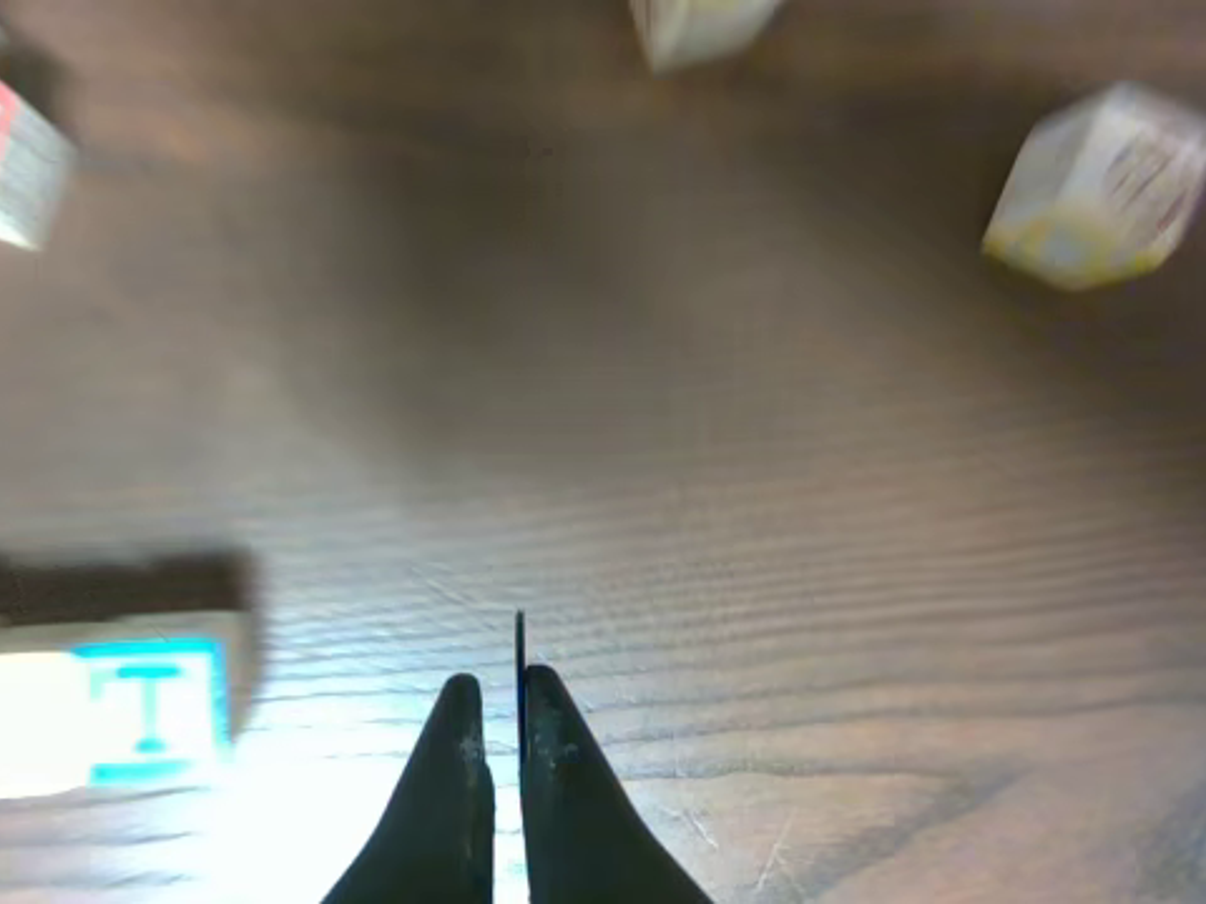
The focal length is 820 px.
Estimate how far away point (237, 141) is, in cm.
21.2
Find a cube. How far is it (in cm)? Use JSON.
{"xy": [159, 724], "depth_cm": 17.9}
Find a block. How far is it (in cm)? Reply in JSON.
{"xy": [1114, 161], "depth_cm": 19.2}
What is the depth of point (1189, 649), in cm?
22.4
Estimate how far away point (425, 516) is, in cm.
21.4
